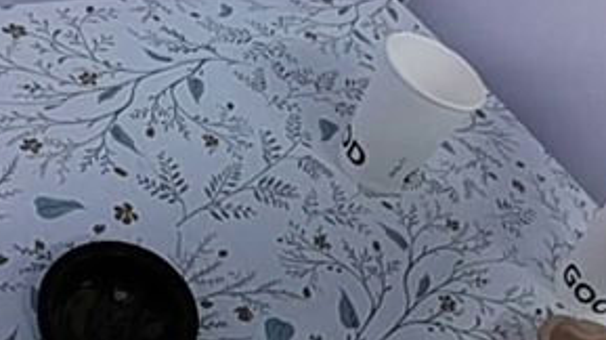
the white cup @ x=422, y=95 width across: 0.070 m.
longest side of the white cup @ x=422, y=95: 0.126 m.
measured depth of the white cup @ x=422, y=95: 0.505 m.
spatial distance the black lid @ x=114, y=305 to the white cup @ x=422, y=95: 0.255 m.
